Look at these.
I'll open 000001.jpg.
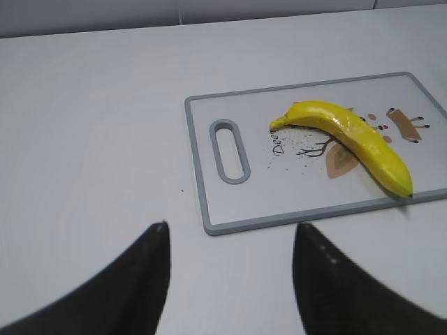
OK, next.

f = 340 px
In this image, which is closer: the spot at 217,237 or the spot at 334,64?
The spot at 217,237, it seems.
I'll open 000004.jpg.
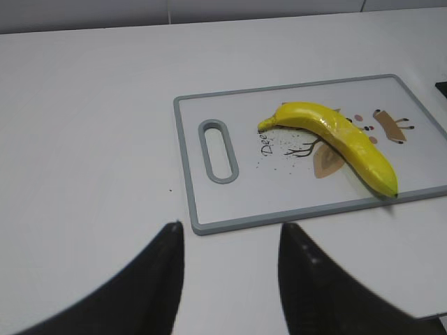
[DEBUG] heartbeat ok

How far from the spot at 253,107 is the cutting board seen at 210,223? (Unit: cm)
Straight line: 19.6 cm.
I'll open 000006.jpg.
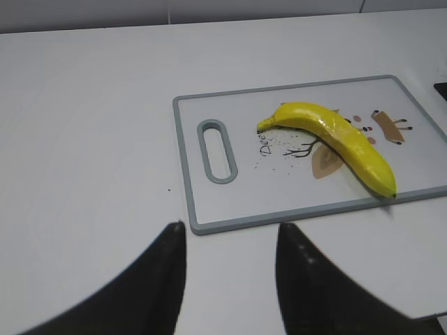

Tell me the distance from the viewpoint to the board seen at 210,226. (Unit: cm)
Approximately 36.7 cm.
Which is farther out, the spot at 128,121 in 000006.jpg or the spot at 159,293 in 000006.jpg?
The more distant is the spot at 128,121 in 000006.jpg.
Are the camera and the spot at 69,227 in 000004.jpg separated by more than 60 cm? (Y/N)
N.
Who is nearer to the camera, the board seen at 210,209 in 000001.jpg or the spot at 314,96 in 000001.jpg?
It's the board seen at 210,209 in 000001.jpg.
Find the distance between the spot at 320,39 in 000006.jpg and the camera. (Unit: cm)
I'd say 61.5 cm.
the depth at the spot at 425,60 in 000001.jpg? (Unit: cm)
It's about 55.7 cm away.
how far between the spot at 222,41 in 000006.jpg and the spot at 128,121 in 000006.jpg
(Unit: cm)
Around 24.1 cm, point to point.
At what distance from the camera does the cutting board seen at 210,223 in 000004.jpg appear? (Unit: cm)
The cutting board seen at 210,223 in 000004.jpg sits about 36.9 cm away.
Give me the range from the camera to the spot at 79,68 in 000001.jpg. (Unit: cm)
55.8 cm from the camera.
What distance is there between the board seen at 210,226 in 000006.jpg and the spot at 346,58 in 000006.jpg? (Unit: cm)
Just about 38.7 cm.
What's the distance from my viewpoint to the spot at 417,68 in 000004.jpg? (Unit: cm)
Maybe 55.8 cm.
